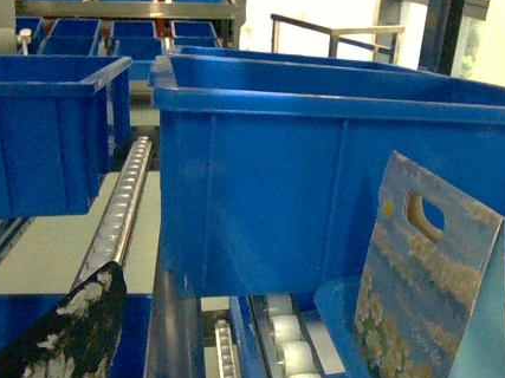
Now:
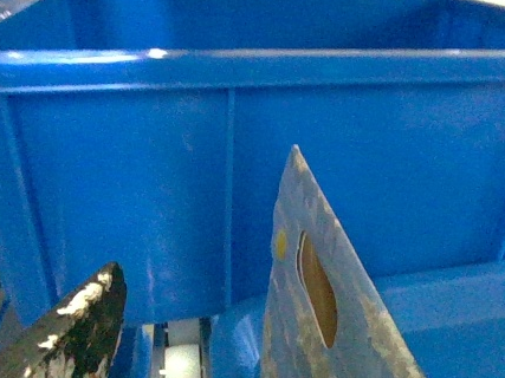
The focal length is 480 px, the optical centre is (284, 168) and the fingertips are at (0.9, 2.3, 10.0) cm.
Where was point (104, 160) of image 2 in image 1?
[262, 161]
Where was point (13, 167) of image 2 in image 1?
[206, 161]
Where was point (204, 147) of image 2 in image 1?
[323, 157]
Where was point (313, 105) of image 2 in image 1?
[393, 134]
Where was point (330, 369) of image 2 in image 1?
[439, 251]
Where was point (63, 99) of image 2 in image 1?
[244, 119]
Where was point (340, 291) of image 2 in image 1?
[446, 206]
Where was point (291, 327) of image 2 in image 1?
[402, 250]
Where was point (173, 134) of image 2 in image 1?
[306, 146]
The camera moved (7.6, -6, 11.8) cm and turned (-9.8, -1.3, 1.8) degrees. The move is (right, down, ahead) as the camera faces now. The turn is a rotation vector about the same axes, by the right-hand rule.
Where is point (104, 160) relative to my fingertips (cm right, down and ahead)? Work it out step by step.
Match in image 1: (262, 161)
Lens distortion: small
With the camera's turn undone = (262, 161) rotated by (9.8, 1.3, -1.8) degrees = (271, 78)
Parallax in x = 271 - 104 = 167 px
Pixels from centre = 271 - 284 = -13 px
Depth = (focal length · move right - pixels from centre · move ahead) / parallax = (480 · 7.6 - (-13) · 11.8) / 167 = (3648 - (-153.4)) / 167 = 3801.4 / 167 = 22.8 cm
Right of the camera = (x - centre x) · depth / focal length = (104 - 284) · 22.8 / 480 = -8.6 cm
Down from the camera = (y - centre y) · depth / focal length = (160 - 168) · 22.8 / 480 = -0.4 cm
Offset = (right, down, depth) - fingertips = (-8.6, -0.4, 22.8) - (0.9, 2.3, 10.0) = (-9.5, -2.7, 12.8) cm
Is that point where the fingertips would close? no
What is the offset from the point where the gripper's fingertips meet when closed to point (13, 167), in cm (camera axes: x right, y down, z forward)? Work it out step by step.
Match in image 1: (206, 161)
Lens distortion: small
With the camera's turn undone = (206, 161) rotated by (9.8, 1.3, -1.8) degrees = (214, 80)
Parallax in x = 214 - 13 = 201 px
Pixels from centre = 214 - 284 = -70 px
Depth = (focal length · move right - pixels from centre · move ahead) / parallax = (480 · 7.6 - (-70) · 11.8) / 201 = (3648 - (-826)) / 201 = 4474 / 201 = 22.3 cm
Right of the camera = (x - centre x) · depth / focal length = (13 - 284) · 22.3 / 480 = -12.6 cm
Down from the camera = (y - centre y) · depth / focal length = (167 - 168) · 22.3 / 480 = 0.0 cm
Offset = (right, down, depth) - fingertips = (-12.6, 0.0, 22.3) - (0.9, 2.3, 10.0) = (-13.5, -2.3, 12.3) cm
Is that point where the fingertips would close? no
